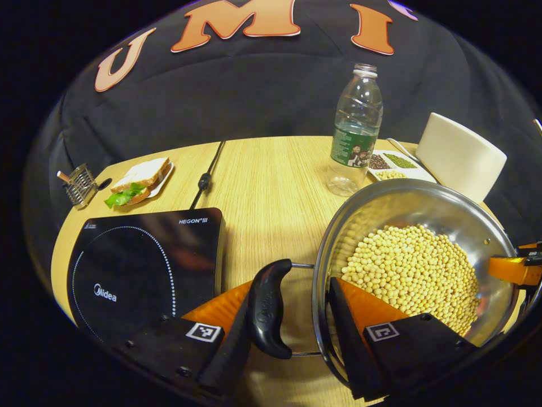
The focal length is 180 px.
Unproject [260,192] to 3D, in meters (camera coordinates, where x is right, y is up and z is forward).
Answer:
(-0.016, 0.019, 0.270)

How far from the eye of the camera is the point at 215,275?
0.423ft

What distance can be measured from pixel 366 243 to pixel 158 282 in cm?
21.2

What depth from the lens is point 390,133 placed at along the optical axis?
0.431m

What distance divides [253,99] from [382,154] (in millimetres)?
345

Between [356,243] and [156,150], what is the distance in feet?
1.997

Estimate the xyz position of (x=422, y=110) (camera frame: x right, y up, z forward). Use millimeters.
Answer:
(477, 353, 341)

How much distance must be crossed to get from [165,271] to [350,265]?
17.5 centimetres

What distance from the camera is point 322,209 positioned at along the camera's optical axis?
23.6cm

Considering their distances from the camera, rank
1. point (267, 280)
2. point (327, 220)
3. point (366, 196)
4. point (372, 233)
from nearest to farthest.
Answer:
point (267, 280) < point (366, 196) < point (372, 233) < point (327, 220)

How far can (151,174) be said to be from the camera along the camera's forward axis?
26.4 centimetres

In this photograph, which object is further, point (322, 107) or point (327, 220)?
point (322, 107)

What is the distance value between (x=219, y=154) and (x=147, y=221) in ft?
0.842

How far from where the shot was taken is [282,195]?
0.262m

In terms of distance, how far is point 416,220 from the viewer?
0.558 ft

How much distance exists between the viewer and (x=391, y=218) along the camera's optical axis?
0.574 ft

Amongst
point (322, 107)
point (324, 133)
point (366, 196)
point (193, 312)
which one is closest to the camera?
point (193, 312)

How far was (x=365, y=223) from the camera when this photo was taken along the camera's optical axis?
0.555ft

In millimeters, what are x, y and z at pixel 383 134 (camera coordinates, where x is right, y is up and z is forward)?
(340, 249, 437)

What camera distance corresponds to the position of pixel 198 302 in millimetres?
107

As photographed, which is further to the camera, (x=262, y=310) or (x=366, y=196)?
(x=366, y=196)

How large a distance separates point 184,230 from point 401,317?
192mm
